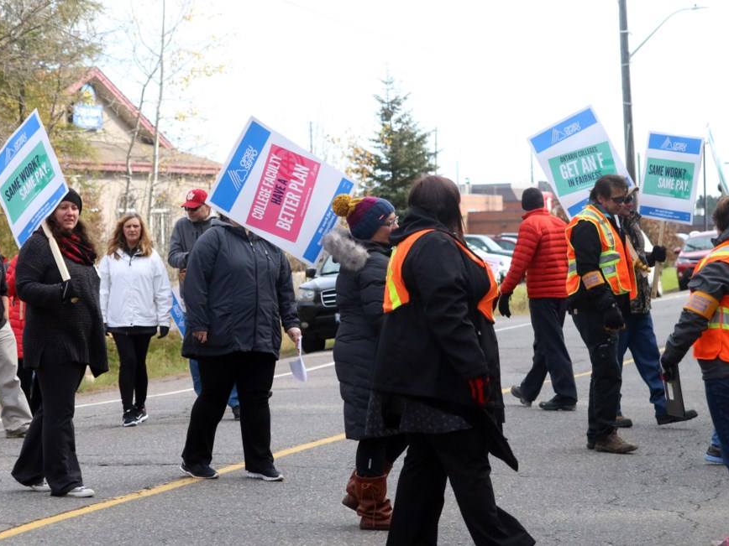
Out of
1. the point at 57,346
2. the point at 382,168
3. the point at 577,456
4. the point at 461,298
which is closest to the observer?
the point at 461,298

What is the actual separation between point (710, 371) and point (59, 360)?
3.77m

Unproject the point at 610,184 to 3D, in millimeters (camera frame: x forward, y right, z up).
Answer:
(8215, 1774, 637)

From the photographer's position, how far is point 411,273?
4.70 metres

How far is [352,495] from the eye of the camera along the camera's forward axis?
6.21 m

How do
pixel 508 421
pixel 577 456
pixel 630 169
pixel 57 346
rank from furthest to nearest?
1. pixel 630 169
2. pixel 508 421
3. pixel 577 456
4. pixel 57 346

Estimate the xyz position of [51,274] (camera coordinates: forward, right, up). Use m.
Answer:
(6.97, -1.91, -0.01)

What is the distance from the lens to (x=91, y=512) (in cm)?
655

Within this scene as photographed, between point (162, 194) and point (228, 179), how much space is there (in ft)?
72.7

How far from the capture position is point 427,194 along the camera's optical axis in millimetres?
4843

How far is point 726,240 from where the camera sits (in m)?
5.63

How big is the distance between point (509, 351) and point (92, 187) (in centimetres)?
1201

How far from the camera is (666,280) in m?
39.3

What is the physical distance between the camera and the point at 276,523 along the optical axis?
621 centimetres

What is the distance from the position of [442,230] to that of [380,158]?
44.2 m

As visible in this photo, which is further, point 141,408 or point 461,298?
point 141,408

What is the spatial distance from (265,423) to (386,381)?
2.70 meters

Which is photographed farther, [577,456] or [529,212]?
[529,212]

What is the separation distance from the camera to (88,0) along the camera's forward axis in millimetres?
19307

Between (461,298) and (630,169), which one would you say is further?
(630,169)

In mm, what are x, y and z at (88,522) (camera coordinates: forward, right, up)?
(6300, -1526, -1385)

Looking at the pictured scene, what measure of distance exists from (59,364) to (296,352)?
1208cm

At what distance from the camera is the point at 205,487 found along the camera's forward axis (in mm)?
7213
